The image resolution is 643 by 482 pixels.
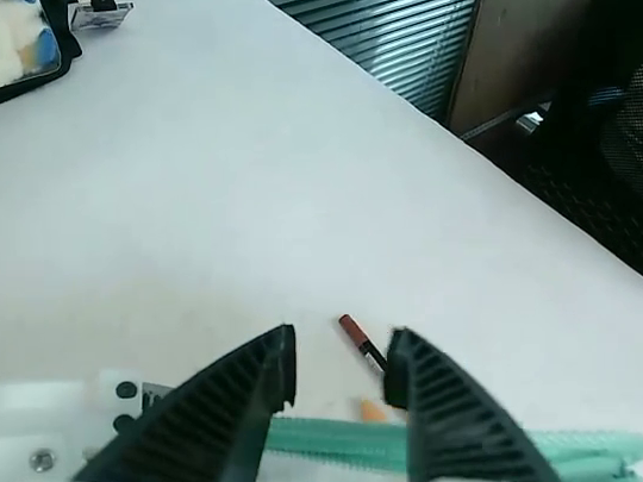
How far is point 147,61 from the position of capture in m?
0.56

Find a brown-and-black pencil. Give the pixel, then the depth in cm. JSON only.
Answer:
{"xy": [361, 342], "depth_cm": 37.1}

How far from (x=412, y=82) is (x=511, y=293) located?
84.5cm

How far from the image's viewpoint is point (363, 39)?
3.374ft

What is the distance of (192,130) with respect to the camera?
1.652 ft

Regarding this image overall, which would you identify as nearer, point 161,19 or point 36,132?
point 36,132

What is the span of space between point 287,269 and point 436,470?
33.1cm

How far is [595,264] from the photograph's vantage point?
0.46m

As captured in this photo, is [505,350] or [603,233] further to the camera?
[603,233]

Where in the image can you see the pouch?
(592, 471)

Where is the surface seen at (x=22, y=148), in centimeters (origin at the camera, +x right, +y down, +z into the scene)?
(-25.3, -7.8, 46.0)

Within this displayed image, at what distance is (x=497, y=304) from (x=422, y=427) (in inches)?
13.42

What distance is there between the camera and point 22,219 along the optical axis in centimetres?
41.1

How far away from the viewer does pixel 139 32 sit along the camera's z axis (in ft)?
1.95

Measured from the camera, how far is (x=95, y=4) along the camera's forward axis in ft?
1.65

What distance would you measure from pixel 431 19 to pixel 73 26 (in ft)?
2.43

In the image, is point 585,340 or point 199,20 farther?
point 199,20

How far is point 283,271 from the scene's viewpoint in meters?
0.41

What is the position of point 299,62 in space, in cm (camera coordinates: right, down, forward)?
(-2.4, -19.6, 59.7)
